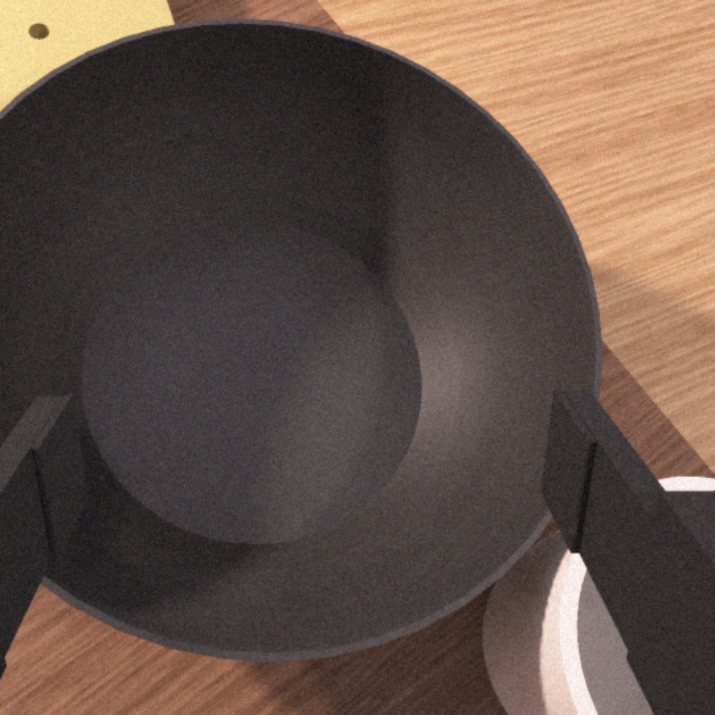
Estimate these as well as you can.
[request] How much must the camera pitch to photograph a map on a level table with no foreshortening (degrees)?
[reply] 24
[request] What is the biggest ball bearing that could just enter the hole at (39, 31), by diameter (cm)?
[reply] 0.7
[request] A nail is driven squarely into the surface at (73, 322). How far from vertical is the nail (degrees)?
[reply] 46
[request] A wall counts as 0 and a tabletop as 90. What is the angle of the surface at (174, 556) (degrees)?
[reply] 40
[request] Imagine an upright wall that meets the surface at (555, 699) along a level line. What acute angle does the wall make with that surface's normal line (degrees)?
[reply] 85
